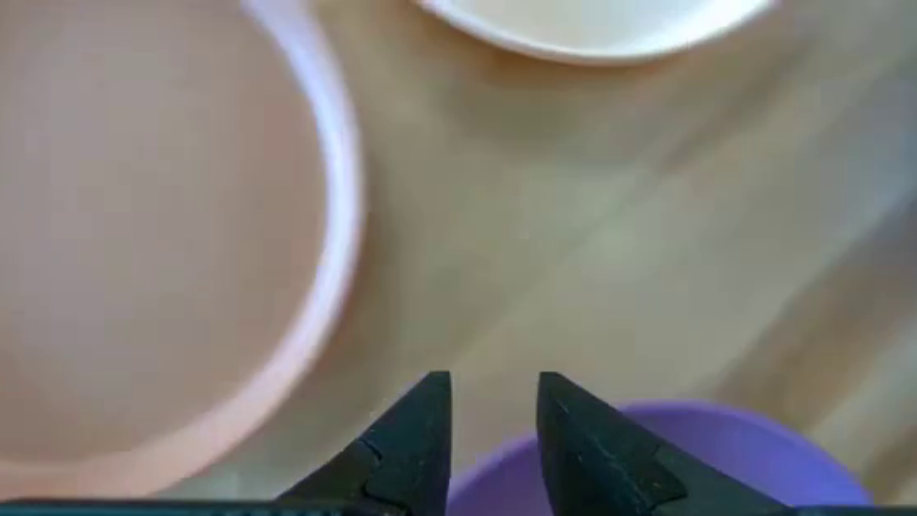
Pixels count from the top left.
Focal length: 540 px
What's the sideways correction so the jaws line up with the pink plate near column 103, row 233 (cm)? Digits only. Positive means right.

-11.8

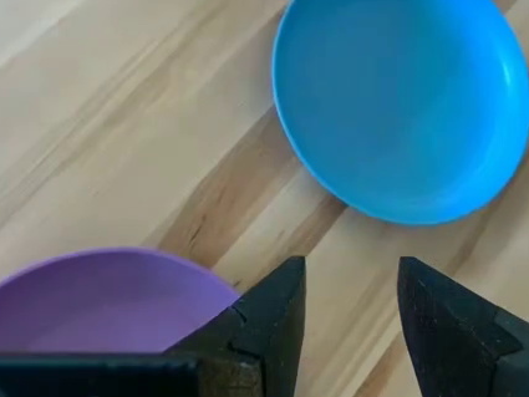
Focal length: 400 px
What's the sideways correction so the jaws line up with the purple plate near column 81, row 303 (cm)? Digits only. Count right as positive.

-15.1

